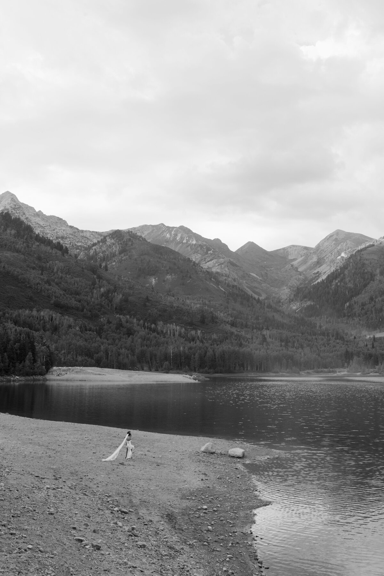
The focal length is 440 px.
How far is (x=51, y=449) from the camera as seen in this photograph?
37875 mm

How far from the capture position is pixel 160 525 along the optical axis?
22.9 meters

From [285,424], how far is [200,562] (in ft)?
173

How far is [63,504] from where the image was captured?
2202 cm

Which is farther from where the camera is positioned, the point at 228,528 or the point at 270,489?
the point at 270,489

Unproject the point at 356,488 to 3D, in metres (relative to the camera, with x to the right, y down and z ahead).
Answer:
(12.15, 14.84, 32.41)

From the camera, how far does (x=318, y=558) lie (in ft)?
68.3

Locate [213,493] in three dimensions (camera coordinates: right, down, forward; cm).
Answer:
(149, 1439, 3072)

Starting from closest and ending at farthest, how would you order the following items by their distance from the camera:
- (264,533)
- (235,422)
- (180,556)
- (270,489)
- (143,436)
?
(180,556)
(264,533)
(270,489)
(143,436)
(235,422)

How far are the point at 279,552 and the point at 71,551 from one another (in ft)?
34.4

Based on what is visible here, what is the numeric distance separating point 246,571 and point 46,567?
8738 millimetres

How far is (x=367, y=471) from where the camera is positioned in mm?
37562

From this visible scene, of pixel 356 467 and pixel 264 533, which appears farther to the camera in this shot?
pixel 356 467

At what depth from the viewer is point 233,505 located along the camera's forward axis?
92.2 ft

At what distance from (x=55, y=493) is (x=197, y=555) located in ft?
28.5

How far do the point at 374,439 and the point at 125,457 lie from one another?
110 ft

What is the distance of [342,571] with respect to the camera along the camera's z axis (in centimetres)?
1947

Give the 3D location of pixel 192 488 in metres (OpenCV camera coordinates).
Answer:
(0.03, 14.29, 31.30)

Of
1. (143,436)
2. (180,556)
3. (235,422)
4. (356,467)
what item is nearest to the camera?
(180,556)

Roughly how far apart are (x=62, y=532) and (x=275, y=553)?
34.0 ft

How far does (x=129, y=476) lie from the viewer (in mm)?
31594

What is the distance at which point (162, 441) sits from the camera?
48.3m

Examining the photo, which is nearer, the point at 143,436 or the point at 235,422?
the point at 143,436
